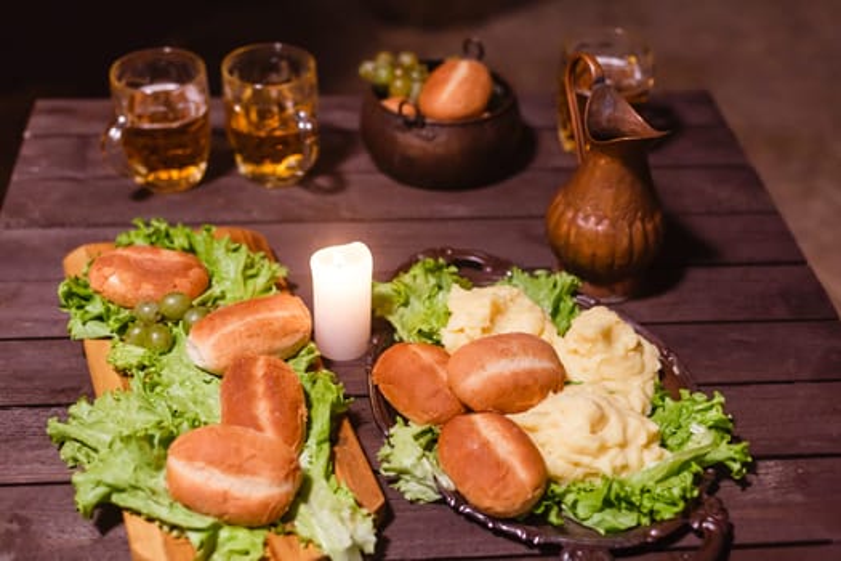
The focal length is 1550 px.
Operator: camera to the clay pot at pixel (447, 143) distance pls
[A] 3.08 meters
[B] 5.95 meters
[C] 11.52 meters
[D] 1.59 meters
Robot: D
Operator: camera to the clay pitcher at pixel (607, 191) distance pls
[A] 1.43 meters
[B] 2.63 meters
Robot: A
Operator: camera to the glass of beer at pixel (159, 119) distance pls
[A] 1.58 meters
[B] 0.86 meters
Robot: A
